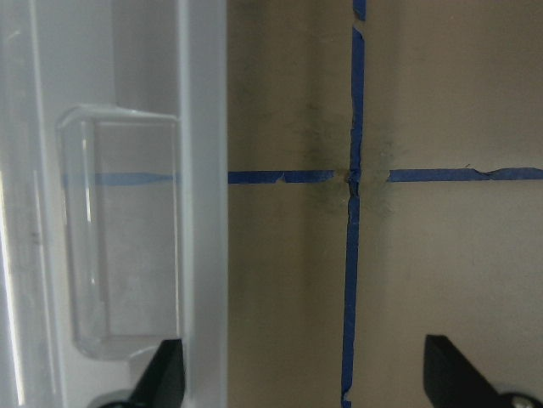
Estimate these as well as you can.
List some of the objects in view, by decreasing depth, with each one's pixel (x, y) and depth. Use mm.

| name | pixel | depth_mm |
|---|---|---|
| blue tape strip | [521, 173] | 333 |
| blue tape strip | [308, 176] | 321 |
| blue tape strip | [357, 65] | 308 |
| blue tape strip | [109, 178] | 307 |
| clear plastic container | [120, 170] | 307 |

